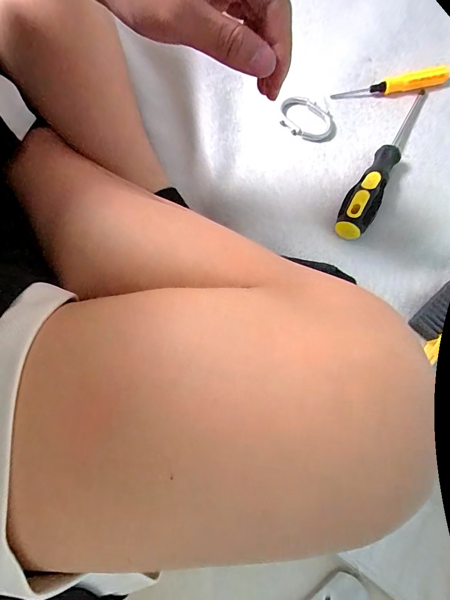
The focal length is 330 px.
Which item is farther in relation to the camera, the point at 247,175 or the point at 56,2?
the point at 247,175

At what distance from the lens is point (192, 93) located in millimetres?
351

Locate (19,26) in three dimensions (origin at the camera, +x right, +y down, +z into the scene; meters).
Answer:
(-0.164, -0.218, 0.262)

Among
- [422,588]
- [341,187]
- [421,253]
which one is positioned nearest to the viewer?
[422,588]

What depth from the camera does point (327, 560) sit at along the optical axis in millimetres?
248

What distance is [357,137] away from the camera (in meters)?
0.364

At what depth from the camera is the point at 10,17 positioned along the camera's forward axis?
0.845 feet

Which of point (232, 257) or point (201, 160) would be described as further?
point (201, 160)

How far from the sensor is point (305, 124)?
0.365 meters

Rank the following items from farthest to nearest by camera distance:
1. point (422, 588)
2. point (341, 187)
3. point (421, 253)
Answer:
point (341, 187)
point (421, 253)
point (422, 588)

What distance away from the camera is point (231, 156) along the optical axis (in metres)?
0.348

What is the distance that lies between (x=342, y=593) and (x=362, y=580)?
0.018 metres

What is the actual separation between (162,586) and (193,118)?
1.387 ft

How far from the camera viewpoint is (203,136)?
34.4 centimetres

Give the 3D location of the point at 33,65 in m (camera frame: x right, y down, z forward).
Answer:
(-0.168, -0.205, 0.288)

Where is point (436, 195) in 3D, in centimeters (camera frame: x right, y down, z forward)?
(21.1, -10.4, 32.8)

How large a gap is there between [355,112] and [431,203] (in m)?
0.137

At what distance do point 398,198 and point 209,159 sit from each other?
196mm

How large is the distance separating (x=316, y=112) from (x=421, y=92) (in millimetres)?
123

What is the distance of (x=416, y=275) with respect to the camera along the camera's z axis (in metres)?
0.307

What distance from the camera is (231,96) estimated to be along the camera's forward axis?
36.9 cm

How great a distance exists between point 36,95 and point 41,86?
0.011 m
